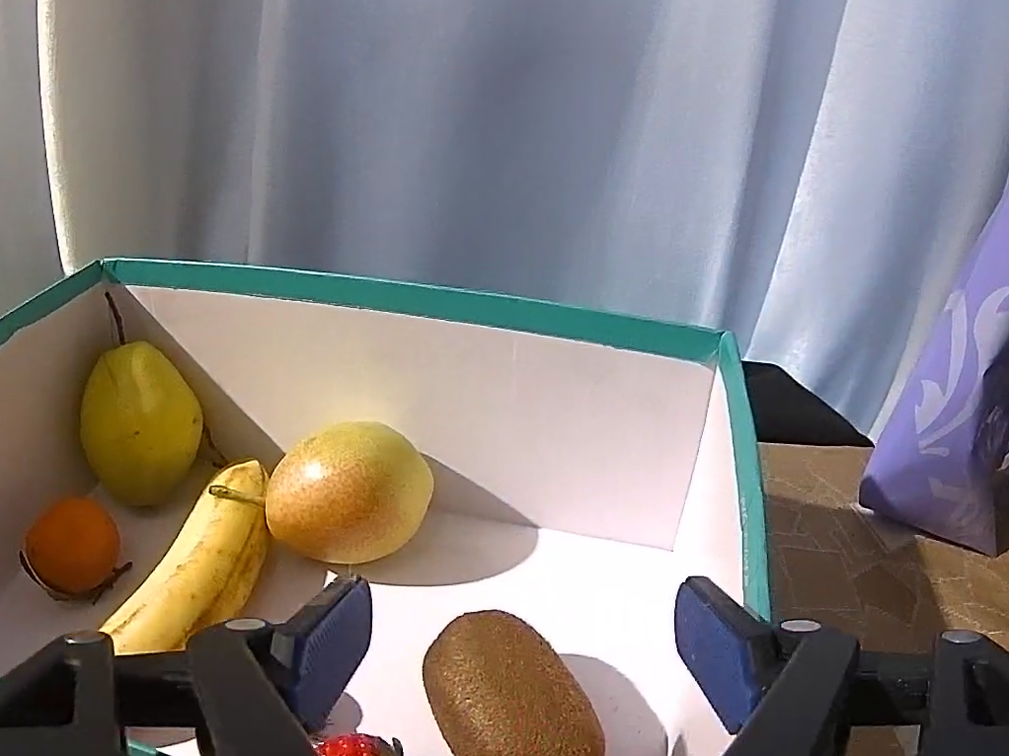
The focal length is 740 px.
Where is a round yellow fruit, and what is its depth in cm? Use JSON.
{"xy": [349, 495], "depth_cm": 27.1}
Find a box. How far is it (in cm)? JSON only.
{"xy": [590, 446], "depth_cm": 30.0}
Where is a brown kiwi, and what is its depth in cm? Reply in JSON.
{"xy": [513, 718], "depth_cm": 20.6}
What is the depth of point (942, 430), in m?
0.287
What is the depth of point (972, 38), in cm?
34.5
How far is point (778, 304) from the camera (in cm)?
48.5
